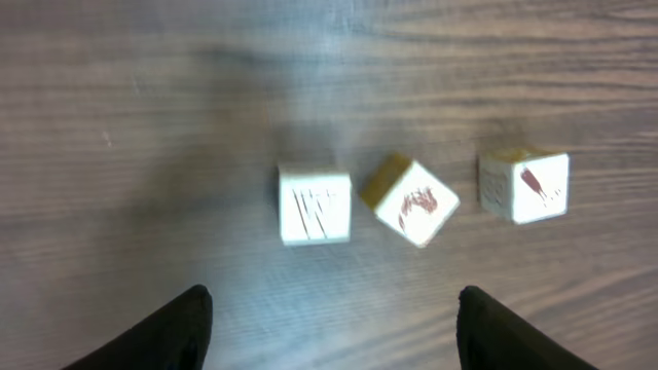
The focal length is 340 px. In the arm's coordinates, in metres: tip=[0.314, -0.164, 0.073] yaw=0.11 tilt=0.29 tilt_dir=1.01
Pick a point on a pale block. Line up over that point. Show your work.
Pale block: pixel (314, 189)
Spot straight below the gripper: (305, 235)
Offset right in the image ≈ 0.004 m
Offset up in the image ≈ 0.021 m
Image right, in the arm's axes = (cos(yaw), sin(yaw)) = (cos(0.11), sin(0.11)) = (0.994, 0.110)
Image up, in the arm's axes = (-sin(yaw), cos(yaw)) = (-0.110, 0.994)
Move = offset right × image right + offset up × image up = 0.004 × (0.994, 0.110) + 0.021 × (-0.110, 0.994) = (0.002, 0.021) m
Target = tip + move = (0.314, -0.164) + (0.002, 0.021) = (0.316, -0.143) m
Length of the move = √(0.002² + 0.021²) = 0.021 m
Already lined up (within 0.02 m)? 0.021 ≥ 0.02, so no
